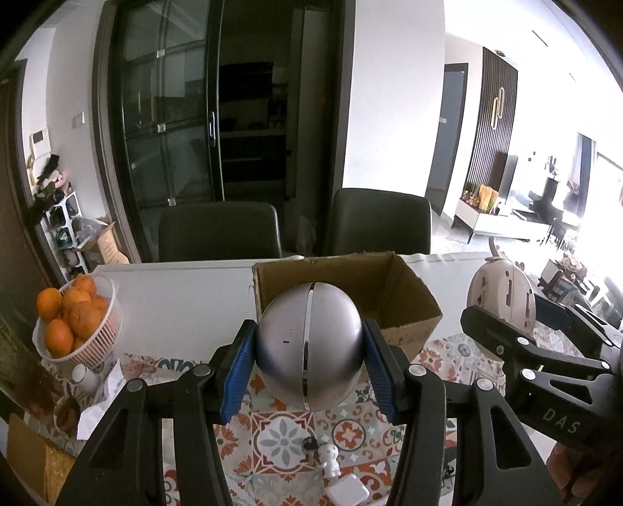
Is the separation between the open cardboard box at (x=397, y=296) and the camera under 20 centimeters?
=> no
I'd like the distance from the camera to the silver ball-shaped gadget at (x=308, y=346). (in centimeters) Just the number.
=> 9.5
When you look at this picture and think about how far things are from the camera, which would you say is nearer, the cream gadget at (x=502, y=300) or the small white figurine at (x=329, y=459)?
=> cream gadget
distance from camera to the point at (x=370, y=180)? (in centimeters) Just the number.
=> 136.0
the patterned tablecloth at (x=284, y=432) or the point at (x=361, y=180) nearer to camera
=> patterned tablecloth at (x=284, y=432)
